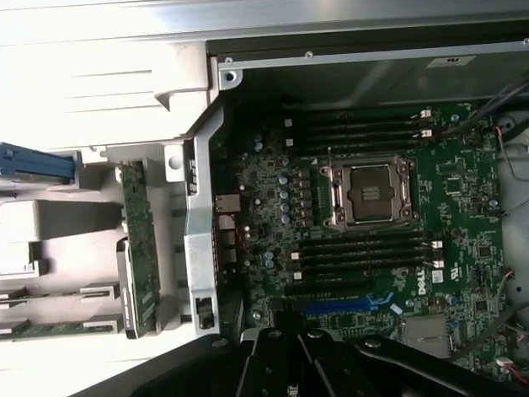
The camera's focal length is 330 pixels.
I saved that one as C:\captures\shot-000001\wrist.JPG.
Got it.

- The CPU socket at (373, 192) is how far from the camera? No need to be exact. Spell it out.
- Three hundred fifty-three millimetres.
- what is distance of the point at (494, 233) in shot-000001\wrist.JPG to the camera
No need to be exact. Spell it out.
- Three hundred fifty-five millimetres.
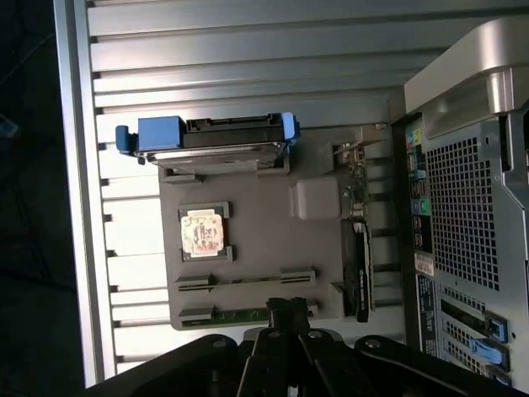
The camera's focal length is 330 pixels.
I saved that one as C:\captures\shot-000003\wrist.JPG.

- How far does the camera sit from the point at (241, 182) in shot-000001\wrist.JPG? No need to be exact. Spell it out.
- Three hundred fifty-five millimetres.
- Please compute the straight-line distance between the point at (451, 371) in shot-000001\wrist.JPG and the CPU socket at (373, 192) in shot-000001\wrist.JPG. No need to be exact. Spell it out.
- Two hundred eighty-three millimetres.
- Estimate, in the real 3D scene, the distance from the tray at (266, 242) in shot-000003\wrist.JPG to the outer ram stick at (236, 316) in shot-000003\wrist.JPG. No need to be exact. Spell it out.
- Eighty-four millimetres.
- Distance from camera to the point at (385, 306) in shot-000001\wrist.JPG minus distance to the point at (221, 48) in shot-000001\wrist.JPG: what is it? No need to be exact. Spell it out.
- One hundred fifty millimetres.
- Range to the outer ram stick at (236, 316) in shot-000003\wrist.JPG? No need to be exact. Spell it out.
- Three hundred forty-nine millimetres.
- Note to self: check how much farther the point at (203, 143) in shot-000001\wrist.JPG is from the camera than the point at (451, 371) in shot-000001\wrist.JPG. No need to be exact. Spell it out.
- One hundred thirty-eight millimetres.
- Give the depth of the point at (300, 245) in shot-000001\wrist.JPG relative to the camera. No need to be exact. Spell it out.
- Three hundred fifty-two millimetres.
